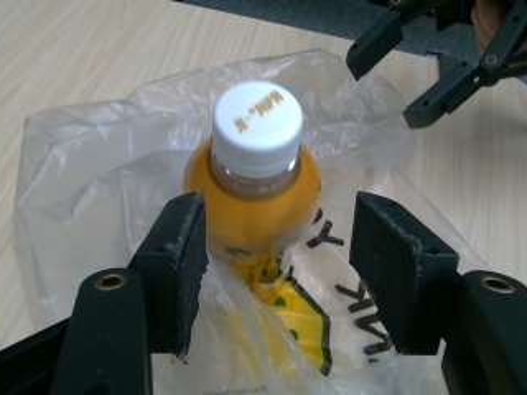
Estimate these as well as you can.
Operator: What width must the gripper clear to close on the bottle at (252, 170), in inches? Round it.
Robot: 2 in
